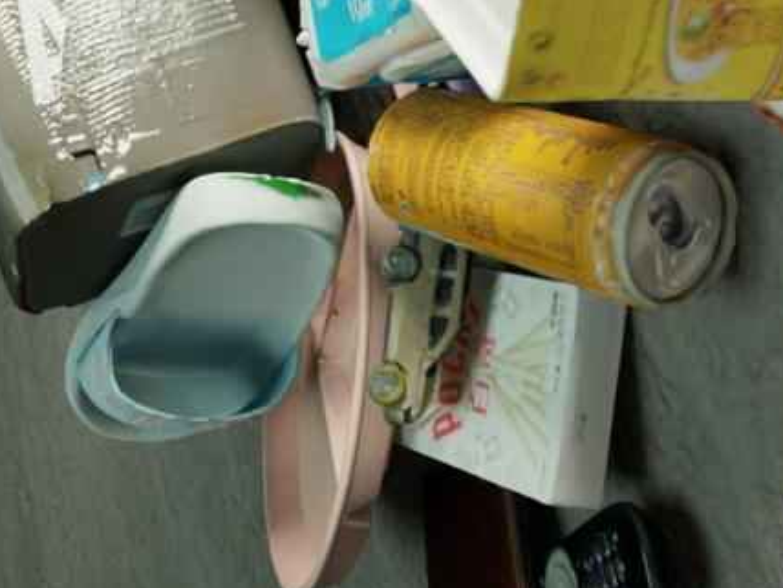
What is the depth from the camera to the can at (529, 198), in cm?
61.2
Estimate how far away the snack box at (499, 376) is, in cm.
70.5
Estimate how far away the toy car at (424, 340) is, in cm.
69.7
